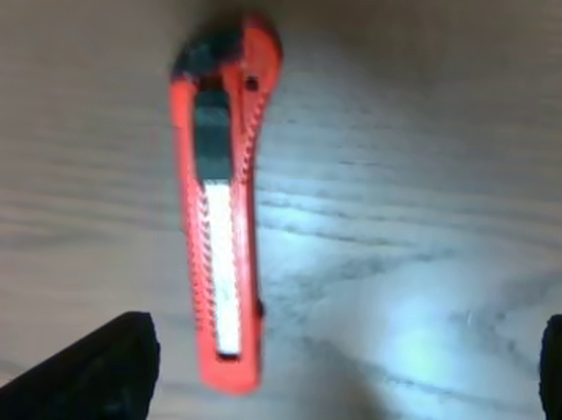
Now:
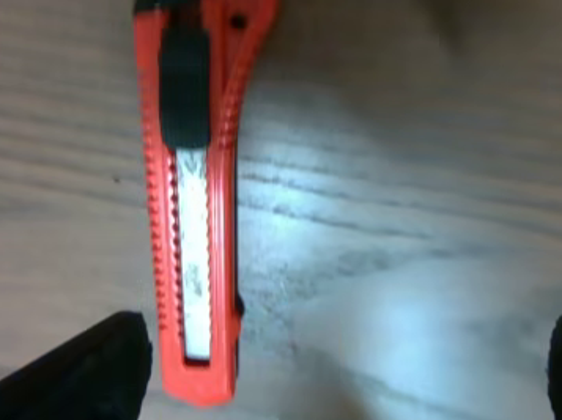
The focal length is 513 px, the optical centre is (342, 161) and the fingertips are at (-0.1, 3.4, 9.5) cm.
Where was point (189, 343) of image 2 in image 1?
[221, 341]
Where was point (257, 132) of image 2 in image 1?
[268, 168]
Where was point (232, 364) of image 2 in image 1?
[257, 357]
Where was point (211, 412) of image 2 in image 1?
[241, 399]
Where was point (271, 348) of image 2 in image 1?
[288, 342]
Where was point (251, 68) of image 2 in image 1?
[262, 119]
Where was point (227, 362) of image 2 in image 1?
[253, 356]
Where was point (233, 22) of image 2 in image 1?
[248, 85]
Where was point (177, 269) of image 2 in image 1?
[209, 280]
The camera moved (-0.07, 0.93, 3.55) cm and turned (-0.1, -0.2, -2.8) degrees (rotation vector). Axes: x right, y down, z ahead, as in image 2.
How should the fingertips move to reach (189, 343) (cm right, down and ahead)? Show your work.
In image 1: (221, 341)
Lens distortion: small
With the camera's turn undone = (221, 341) rotated by (0.1, 0.2, 2.8) degrees = (214, 334)
Disparity in x = 214 - 189 = 25 px
Pixels from centre = 214 - 342 = -128 px
Depth = (focal length * move right - pixels from centre * move ahead) / disparity = (513 * (-0.07) - (-128) * 3.55) / 25 = (-35.91 - (-454.4)) / 25 = 418.49 / 25 = 16.7 cm
Right of the camera = (x - centre x) * depth / focal length = (189 - 342) * 16.7 / 513 = -5.0 cm
Down from the camera = (y - centre y) * depth / focal length = (343 - 161) * 16.7 / 513 = 5.9 cm
Offset = (right, down, depth) - fingertips = (-5.0, 5.9, 16.7) - (-0.1, 3.4, 9.5) = (-4.9, 2.5, 7.2) cm
Would the fingertips close on that exact spot? no
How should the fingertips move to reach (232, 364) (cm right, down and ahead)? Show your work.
In image 1: (257, 357)
Lens distortion: small, but the parallax is too slight for a reliable depth
Depth ~ 17.2 cm
Right of the camera = (x - centre x) * depth / focal length = (232 - 342) * 17.2 / 513 = -3.7 cm
Down from the camera = (y - centre y) * depth / focal length = (364 - 161) * 17.2 / 513 = 6.8 cm
Offset = (right, down, depth) - fingertips = (-3.7, 6.8, 17.2) - (-0.1, 3.4, 9.5) = (-3.6, 3.4, 7.7) cm
Would the fingertips close on that exact spot? no
